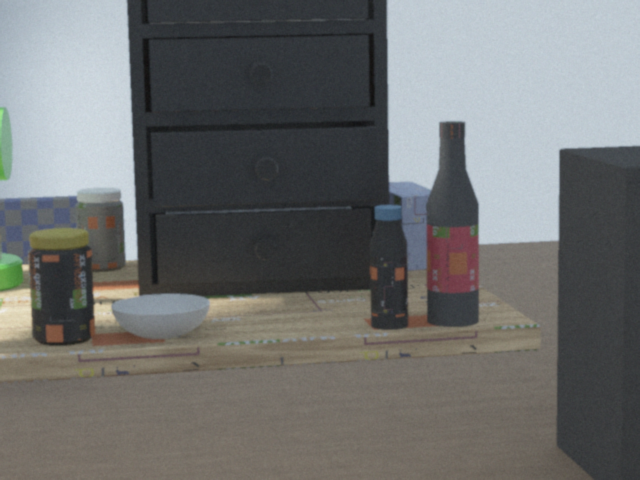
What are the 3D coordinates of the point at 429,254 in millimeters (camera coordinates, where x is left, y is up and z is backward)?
(-125, -17, -1580)

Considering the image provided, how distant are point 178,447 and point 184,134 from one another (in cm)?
202.6

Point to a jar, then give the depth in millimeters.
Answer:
(103, 226), 1940 millimeters

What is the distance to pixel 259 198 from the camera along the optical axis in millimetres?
1681

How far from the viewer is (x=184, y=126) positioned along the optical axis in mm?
1926

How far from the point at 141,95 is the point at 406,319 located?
447mm

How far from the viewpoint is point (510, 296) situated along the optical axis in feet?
17.564

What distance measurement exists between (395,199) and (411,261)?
9.1 centimetres

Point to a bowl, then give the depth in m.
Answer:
[160,322], 1.513 m

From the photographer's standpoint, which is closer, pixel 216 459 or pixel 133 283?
pixel 133 283

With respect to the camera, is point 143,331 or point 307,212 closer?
point 143,331

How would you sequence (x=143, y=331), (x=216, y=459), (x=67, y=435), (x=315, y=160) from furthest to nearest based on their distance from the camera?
(x=67, y=435) > (x=216, y=459) > (x=315, y=160) > (x=143, y=331)

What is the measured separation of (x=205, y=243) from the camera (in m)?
1.754

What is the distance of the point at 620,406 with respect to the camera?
306.6 centimetres

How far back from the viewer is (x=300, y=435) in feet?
11.962

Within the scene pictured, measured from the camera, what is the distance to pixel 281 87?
1731mm

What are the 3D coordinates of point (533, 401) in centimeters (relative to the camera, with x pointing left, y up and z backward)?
(-60.5, -45.7, -391.9)

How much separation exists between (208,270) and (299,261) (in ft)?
0.382

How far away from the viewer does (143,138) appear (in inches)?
68.37
